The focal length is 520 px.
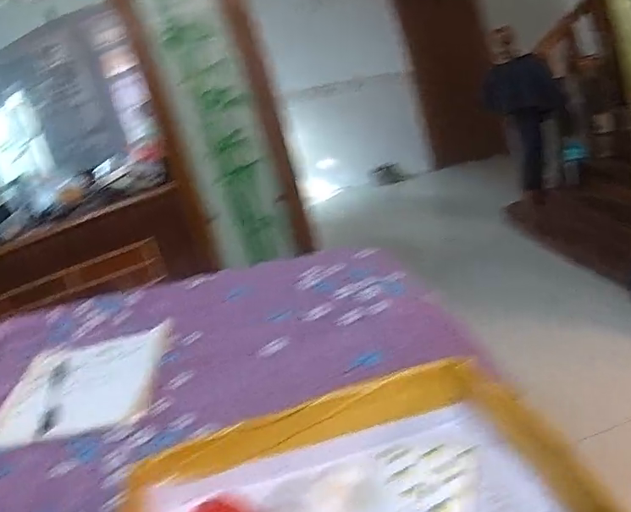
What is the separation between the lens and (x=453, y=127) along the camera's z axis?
489.0cm

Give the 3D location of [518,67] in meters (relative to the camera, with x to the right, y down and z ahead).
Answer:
(1.221, -1.149, 2.758)

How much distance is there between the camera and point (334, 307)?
564 mm

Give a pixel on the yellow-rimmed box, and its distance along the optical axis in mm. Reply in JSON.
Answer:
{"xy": [358, 402], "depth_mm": 318}

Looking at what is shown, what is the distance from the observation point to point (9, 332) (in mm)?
653

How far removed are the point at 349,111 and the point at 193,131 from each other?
3.542m

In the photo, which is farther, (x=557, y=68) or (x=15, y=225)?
(x=557, y=68)

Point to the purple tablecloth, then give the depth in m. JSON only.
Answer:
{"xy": [273, 313], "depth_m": 0.579}

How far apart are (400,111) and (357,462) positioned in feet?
15.724

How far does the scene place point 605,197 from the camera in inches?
104.02

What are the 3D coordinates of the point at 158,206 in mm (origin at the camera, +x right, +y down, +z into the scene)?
(-367, -126, 1215)

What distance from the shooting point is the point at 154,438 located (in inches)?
15.16

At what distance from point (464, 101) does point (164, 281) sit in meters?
4.361

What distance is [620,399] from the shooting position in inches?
57.44

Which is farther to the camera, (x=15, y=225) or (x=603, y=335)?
(x=603, y=335)

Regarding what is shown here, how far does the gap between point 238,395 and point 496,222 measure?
3.096 m

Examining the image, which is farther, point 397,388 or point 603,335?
point 603,335

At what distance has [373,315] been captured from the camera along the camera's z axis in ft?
1.721

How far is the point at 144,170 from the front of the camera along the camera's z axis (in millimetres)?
1230
